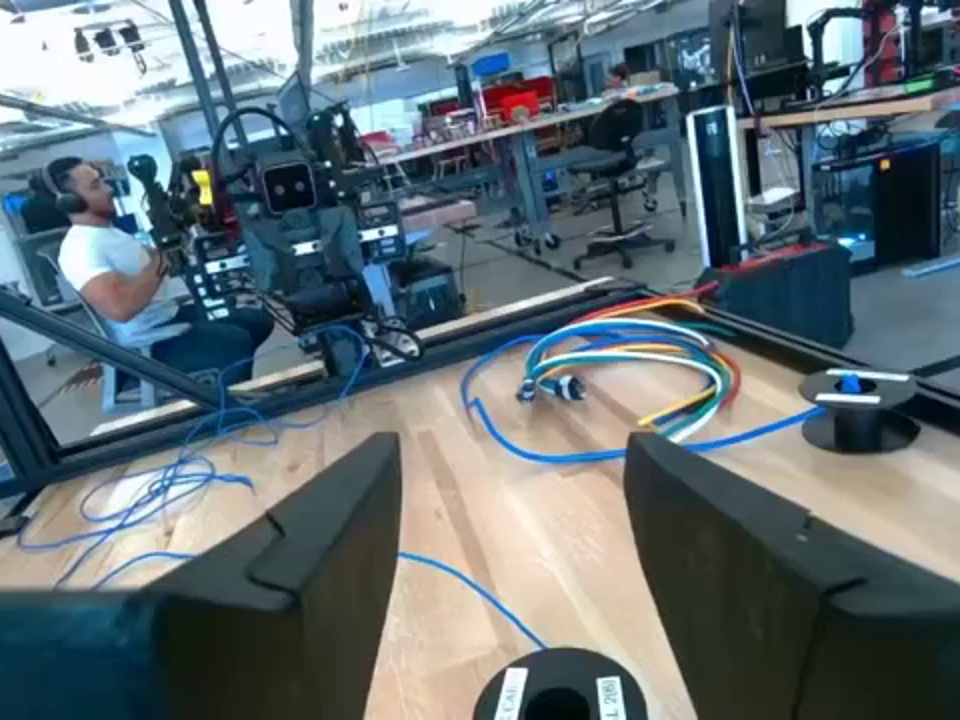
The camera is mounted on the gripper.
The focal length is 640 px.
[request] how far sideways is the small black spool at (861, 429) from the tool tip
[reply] From here, 25.1 cm to the right.
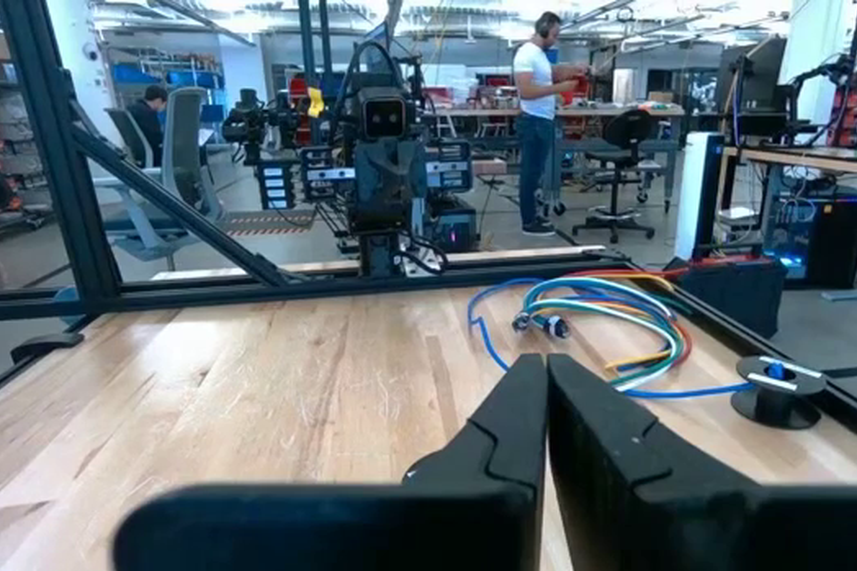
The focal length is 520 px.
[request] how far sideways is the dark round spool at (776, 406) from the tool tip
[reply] From here, 22.3 cm to the right.
